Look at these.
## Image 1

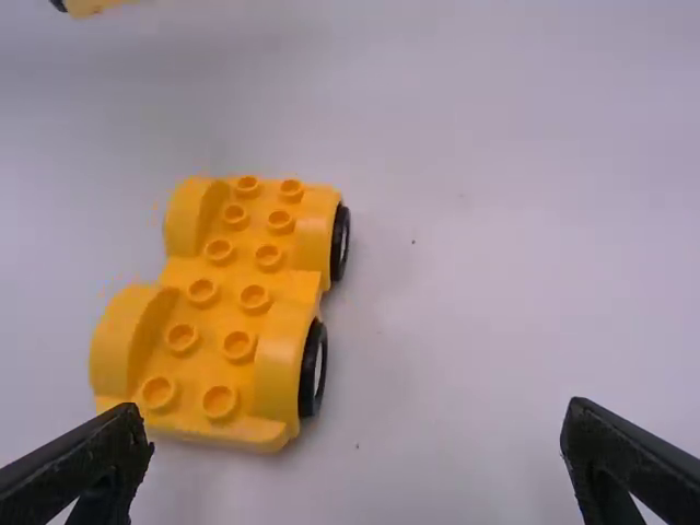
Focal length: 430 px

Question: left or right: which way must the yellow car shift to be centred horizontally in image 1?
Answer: right

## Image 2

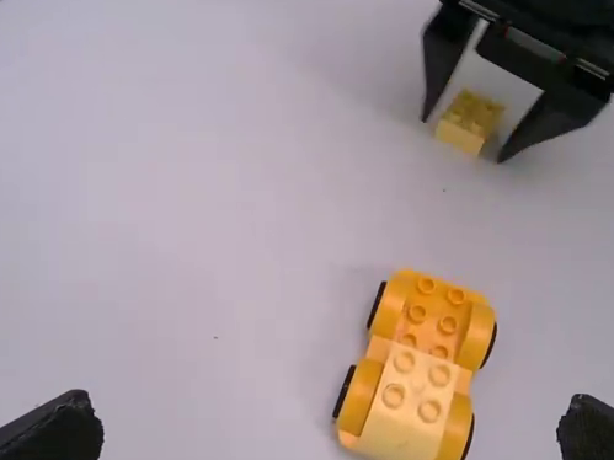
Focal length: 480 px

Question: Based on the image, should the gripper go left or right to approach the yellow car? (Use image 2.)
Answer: right

